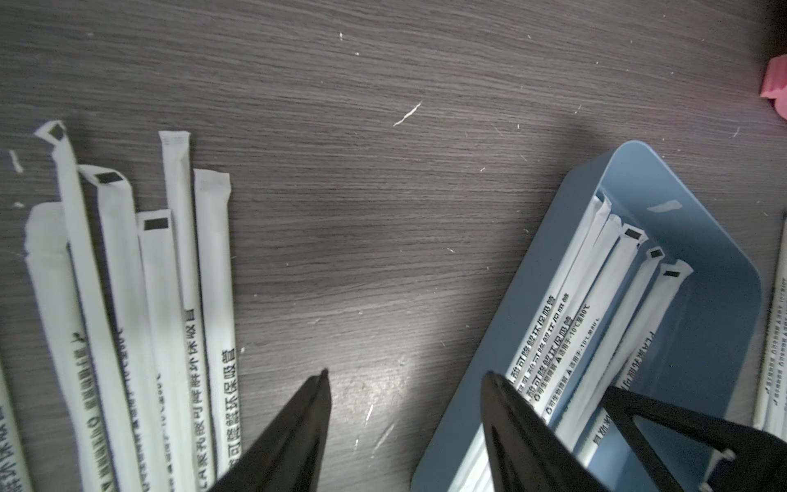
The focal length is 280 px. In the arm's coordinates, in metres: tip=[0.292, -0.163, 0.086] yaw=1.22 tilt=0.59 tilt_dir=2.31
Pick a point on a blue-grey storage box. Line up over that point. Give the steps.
Blue-grey storage box: pixel (690, 370)
Going straight down, the gripper lands at: (362, 335)
Error right in the image ≈ 0.260 m
Error up in the image ≈ -0.043 m
Image right, in the arm's axes = (cos(yaw), sin(yaw)) = (cos(1.22), sin(1.22)) = (0.344, 0.939)
Image up, in the arm's axes = (-sin(yaw), cos(yaw)) = (-0.939, 0.344)
Move = error right × image right + error up × image up = 0.260 × (0.344, 0.939) + (-0.043) × (-0.939, 0.344) = (0.130, 0.229) m
New position = tip + move = (0.292, -0.163) + (0.130, 0.229) = (0.422, 0.066) m
Length of the move = √(0.130² + 0.229²) = 0.263 m
Lined up before moving (within 0.02 m)? 0.263 ≥ 0.02, so no
